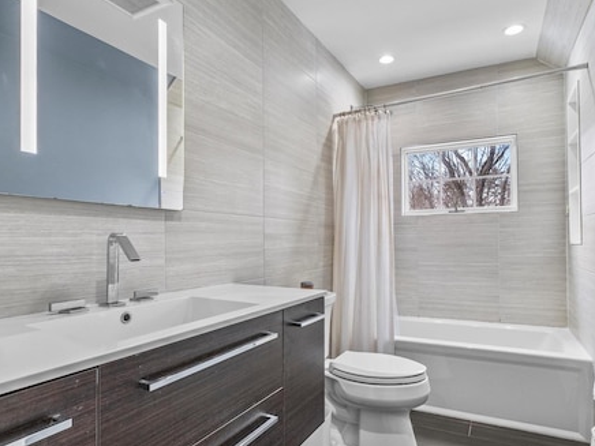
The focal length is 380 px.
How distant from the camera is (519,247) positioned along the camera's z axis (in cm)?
287

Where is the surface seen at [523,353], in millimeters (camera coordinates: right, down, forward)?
(1343, 779, 2154)

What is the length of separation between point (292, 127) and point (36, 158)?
1.54 meters

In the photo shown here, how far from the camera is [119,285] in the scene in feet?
4.36

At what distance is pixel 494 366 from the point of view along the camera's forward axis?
2244mm

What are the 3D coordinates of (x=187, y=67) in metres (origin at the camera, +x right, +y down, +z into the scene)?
(-0.46, -0.65, 1.65)

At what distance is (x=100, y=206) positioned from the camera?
130 centimetres

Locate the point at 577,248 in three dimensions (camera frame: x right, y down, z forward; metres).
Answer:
(1.85, 0.17, 2.41)

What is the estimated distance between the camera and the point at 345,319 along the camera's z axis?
2.54m

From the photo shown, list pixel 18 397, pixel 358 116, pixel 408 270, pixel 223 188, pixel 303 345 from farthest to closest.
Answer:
pixel 408 270
pixel 358 116
pixel 223 188
pixel 303 345
pixel 18 397

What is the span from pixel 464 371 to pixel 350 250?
1.07 meters

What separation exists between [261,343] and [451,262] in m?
2.43

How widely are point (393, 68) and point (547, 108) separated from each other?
1.22 meters

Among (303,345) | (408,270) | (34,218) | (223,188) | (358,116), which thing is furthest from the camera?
(408,270)

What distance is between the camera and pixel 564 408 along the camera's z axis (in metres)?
2.07

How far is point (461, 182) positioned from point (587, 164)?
1058 mm

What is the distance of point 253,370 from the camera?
43.2 inches

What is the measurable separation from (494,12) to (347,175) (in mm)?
1345

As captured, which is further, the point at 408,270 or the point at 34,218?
the point at 408,270

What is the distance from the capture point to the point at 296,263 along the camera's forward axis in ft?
7.84

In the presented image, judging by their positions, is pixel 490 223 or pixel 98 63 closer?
pixel 98 63

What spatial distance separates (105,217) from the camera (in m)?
1.32
